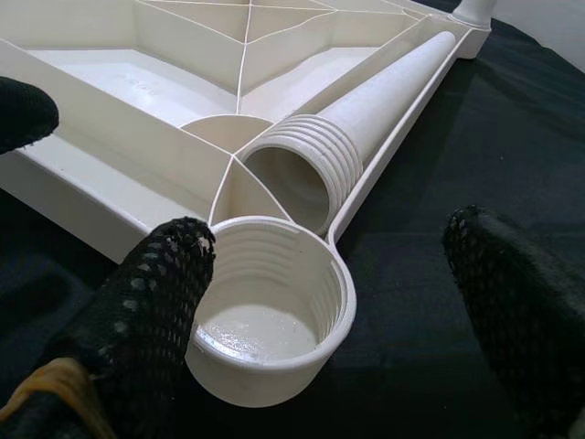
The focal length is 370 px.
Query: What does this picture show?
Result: A gripper with dark, textured fingers is near a cream plastic frame that has an open threaded socket at its corner and a threaded tube lying in a channel, all on a dark surface.
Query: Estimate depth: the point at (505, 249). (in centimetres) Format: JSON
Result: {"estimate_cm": 7.3}
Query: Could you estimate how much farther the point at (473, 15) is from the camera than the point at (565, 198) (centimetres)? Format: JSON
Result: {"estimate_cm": 16.2}
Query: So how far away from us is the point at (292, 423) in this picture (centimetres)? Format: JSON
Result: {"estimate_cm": 13.5}
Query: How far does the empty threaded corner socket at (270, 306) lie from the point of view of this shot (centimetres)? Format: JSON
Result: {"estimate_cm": 15.4}
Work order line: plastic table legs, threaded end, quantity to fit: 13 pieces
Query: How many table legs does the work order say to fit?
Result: The work order says to fit 13 pieces.
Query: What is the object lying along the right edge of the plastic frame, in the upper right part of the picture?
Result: It is a hollow, off-white plastic tube with a threaded end.
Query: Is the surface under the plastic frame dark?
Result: Yes, it is dark.
